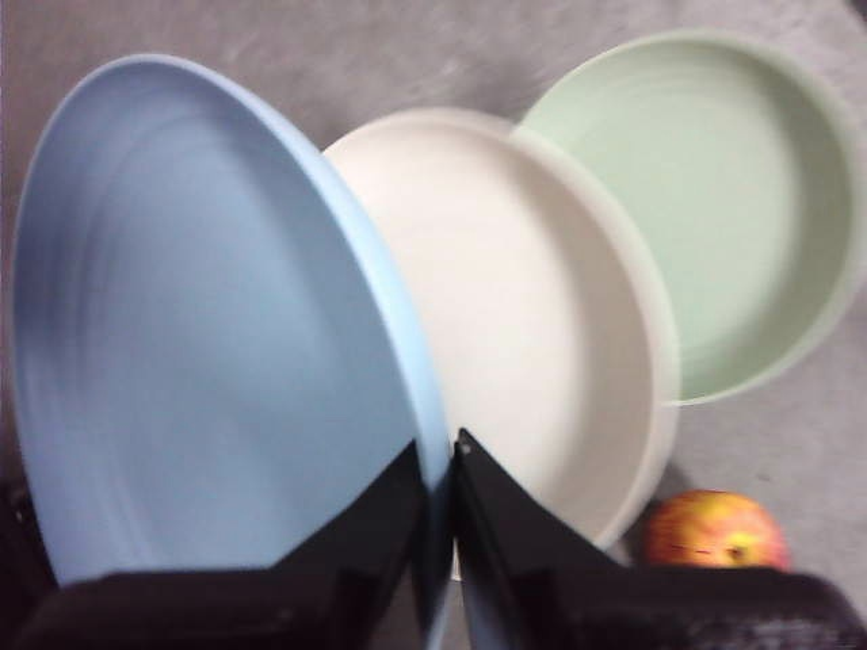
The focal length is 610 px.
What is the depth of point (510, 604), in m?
0.074
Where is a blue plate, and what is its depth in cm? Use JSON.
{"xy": [224, 371], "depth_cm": 18.5}
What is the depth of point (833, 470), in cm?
44.2
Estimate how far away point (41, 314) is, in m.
0.229
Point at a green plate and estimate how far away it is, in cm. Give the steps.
Pixel: (714, 141)
Opposite edges: (637, 41), (814, 345)
Span in pixels = √((814 − 637)² + (345 − 41)²) = 352 px
True span ≈ 17.9 cm
Depth = focal length × true span / span in pixels = 610 × 17.9 / 352 = 31.0 cm
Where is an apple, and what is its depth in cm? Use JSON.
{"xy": [702, 527], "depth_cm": 34.4}
